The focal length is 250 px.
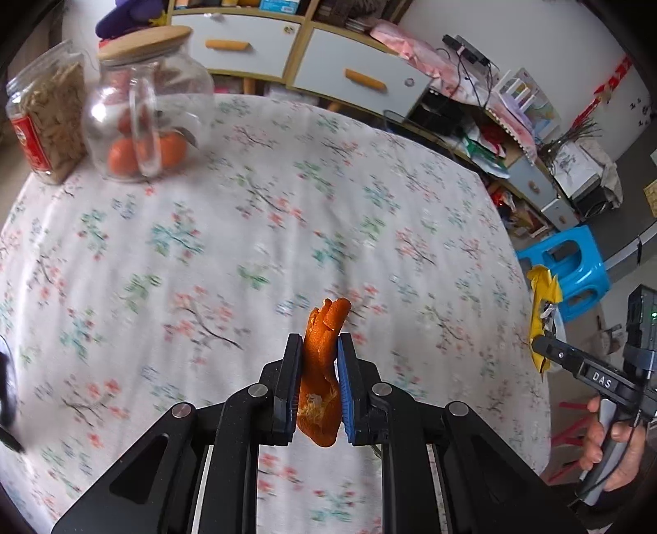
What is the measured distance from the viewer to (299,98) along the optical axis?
639mm

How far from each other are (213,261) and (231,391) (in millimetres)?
92

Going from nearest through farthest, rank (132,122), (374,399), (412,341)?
(374,399) < (132,122) < (412,341)

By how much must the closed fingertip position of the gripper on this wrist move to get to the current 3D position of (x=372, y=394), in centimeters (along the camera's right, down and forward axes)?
(1.6, 0.2, -5.9)

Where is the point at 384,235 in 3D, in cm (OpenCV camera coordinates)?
(6.3, -4.1, 24.7)

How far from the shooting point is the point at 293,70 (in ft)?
1.733

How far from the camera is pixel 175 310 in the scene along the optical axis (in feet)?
0.487

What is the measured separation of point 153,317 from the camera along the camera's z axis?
14.0 cm

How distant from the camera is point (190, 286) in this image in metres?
0.158

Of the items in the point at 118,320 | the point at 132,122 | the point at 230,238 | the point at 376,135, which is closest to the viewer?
the point at 132,122

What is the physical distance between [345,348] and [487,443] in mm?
64

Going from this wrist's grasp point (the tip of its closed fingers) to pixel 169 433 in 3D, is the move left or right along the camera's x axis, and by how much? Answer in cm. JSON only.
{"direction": "left", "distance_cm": 4.1}

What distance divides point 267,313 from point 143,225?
0.405ft

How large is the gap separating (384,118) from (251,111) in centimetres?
58.7

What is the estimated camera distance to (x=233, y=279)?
172 millimetres

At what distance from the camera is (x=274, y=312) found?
17.3 cm

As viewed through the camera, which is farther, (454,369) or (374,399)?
(454,369)

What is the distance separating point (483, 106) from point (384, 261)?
0.811m

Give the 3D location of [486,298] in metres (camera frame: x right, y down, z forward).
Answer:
(0.212, 0.027, 0.273)

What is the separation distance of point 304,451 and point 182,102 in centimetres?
28.5

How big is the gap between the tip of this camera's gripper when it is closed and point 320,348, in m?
0.028

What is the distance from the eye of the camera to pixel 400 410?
6.3 centimetres

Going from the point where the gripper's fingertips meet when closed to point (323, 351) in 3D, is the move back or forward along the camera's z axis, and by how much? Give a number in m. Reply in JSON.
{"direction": "back", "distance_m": 0.029}

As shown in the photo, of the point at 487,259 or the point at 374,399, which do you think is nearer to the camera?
the point at 374,399

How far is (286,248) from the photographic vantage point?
0.647 feet

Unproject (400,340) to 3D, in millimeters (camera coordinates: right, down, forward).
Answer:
(68, 55, 204)
